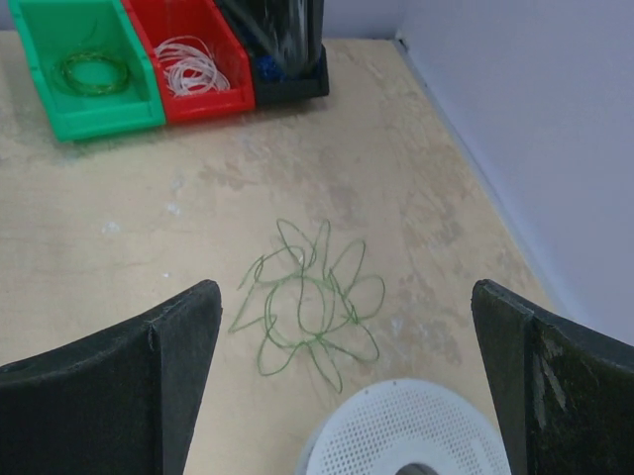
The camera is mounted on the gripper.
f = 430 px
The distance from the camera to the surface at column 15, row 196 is 48.8 cm.
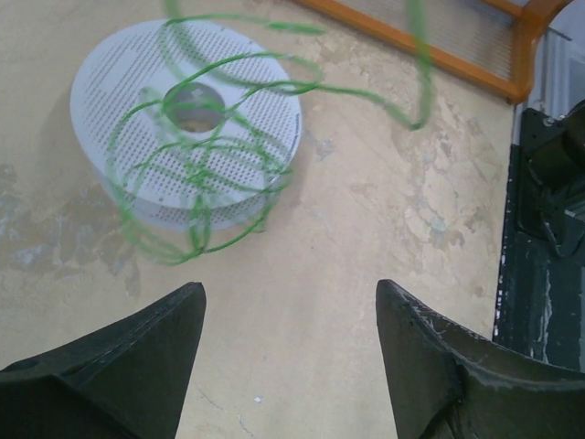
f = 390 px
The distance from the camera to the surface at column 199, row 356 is 35.0 cm.
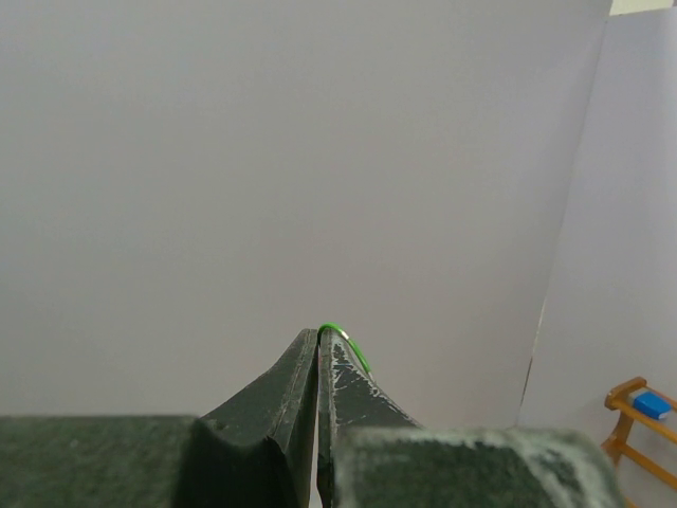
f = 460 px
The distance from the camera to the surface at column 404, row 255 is 77.9 cm.
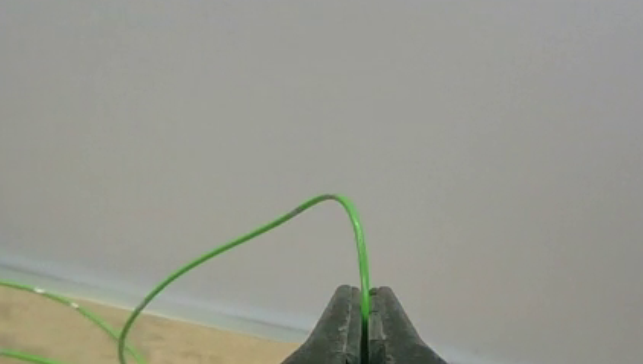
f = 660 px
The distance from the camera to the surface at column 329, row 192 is 66.0 cm.
